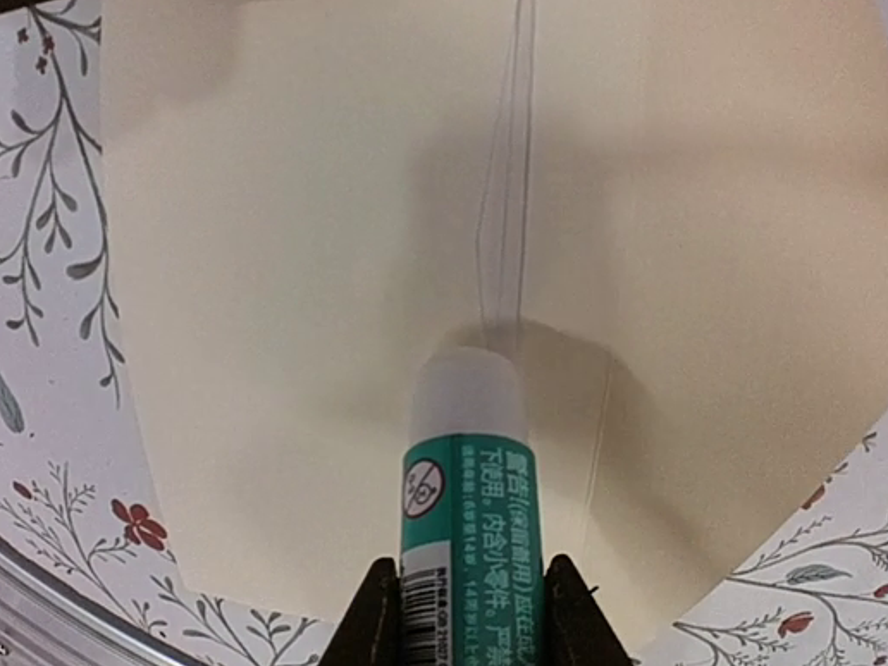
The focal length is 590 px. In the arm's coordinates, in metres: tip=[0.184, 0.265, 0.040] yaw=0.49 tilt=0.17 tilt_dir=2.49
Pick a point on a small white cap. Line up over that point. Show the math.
Small white cap: at (468, 386)
Where the gripper would land: (482, 474)
Gap right in the image ~ -0.001 m
Gap up in the image ~ 0.034 m
Image right, in the arm's axes = (cos(yaw), sin(yaw)) = (cos(0.49), sin(0.49)) = (0.882, 0.471)
Image up, in the arm's axes = (-sin(yaw), cos(yaw)) = (-0.471, 0.882)
Move = gap right * image right + gap up * image up = -0.001 * (0.882, 0.471) + 0.034 * (-0.471, 0.882) = (-0.017, 0.030) m
Target = tip + move = (0.184, 0.265) + (-0.017, 0.030) = (0.167, 0.295) m
Distance to move = sqrt((-0.017)**2 + 0.030**2) = 0.034 m
Already lined up (within 0.02 m)? 0.034 >= 0.02, so no
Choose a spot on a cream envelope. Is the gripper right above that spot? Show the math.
Cream envelope: at (728, 308)
Where the gripper would land: (482, 474)
Gap right in the image ~ 0.046 m
Gap up in the image ~ 0.042 m
Image right, in the arm's axes = (cos(yaw), sin(yaw)) = (cos(0.49), sin(0.49)) = (0.882, 0.471)
Image up, in the arm's axes = (-sin(yaw), cos(yaw)) = (-0.471, 0.882)
Move = gap right * image right + gap up * image up = 0.046 * (0.882, 0.471) + 0.042 * (-0.471, 0.882) = (0.021, 0.059) m
Target = tip + move = (0.184, 0.265) + (0.021, 0.059) = (0.205, 0.324) m
Distance to move = sqrt(0.021**2 + 0.059**2) = 0.063 m
Lined up (within 0.02 m)? 0.063 >= 0.02, so no
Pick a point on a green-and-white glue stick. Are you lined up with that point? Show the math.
Green-and-white glue stick: at (472, 560)
Where the gripper would land: (482, 474)
Gap right in the image ~ 0.000 m
Gap up in the image ~ 0.018 m (as if seen from straight overhead; perspective puts the point's pixel below the landing spot)
Image right, in the arm's axes = (cos(yaw), sin(yaw)) = (cos(0.49), sin(0.49)) = (0.882, 0.471)
Image up, in the arm's axes = (-sin(yaw), cos(yaw)) = (-0.471, 0.882)
Move = gap right * image right + gap up * image up = 0.000 * (0.882, 0.471) + 0.018 * (-0.471, 0.882) = (-0.008, 0.016) m
Target = tip + move = (0.184, 0.265) + (-0.008, 0.016) = (0.176, 0.281) m
Distance to move = sqrt((-0.008)**2 + 0.016**2) = 0.018 m
Lined up (within 0.02 m)? 0.018 < 0.02, so yes
